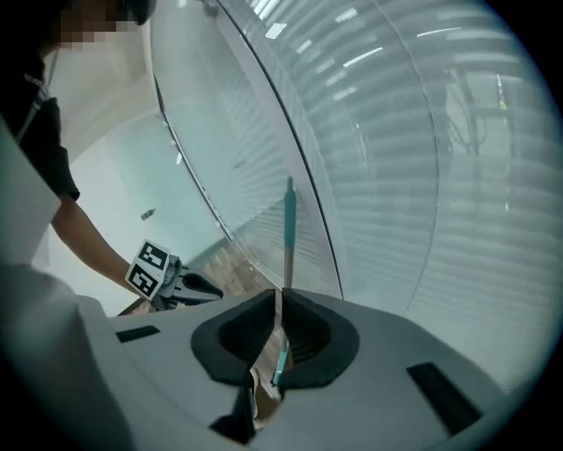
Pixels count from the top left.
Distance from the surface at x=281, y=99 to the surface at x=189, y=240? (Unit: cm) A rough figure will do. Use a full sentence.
In the real scene, the surface at x=189, y=240 and the surface at x=281, y=99 are separated by 219cm, point to point.
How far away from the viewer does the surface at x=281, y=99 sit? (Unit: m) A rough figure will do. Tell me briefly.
The surface at x=281, y=99 sits 0.14m from the camera.
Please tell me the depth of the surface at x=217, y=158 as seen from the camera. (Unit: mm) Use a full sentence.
The camera sees the surface at x=217, y=158 at a depth of 441mm.
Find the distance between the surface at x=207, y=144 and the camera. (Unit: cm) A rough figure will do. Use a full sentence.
The z-distance from the camera to the surface at x=207, y=144 is 45cm.
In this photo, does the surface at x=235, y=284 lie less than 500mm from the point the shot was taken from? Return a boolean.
false
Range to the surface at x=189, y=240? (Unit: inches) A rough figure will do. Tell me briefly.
The surface at x=189, y=240 appears at a camera distance of 70in.
